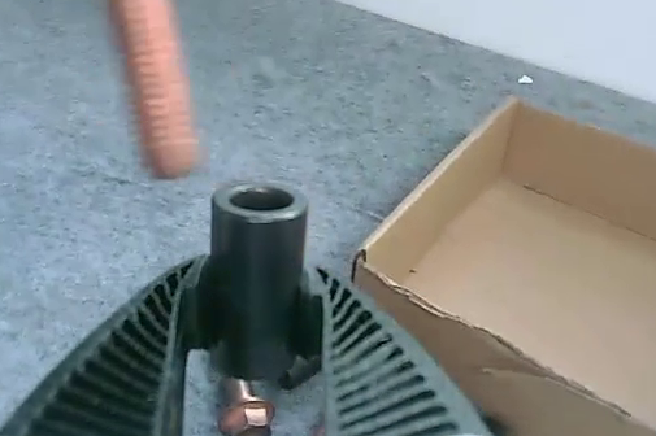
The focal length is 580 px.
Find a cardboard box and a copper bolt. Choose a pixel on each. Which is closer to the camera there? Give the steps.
Cardboard box: pixel (530, 262), depth ≈ 28.6 cm
Copper bolt: pixel (248, 415), depth ≈ 20.5 cm
Compare the depths: 20.5 < 28.6
Answer: copper bolt
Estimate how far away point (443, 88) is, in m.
0.427
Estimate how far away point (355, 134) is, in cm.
37.6
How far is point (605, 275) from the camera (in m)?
0.281
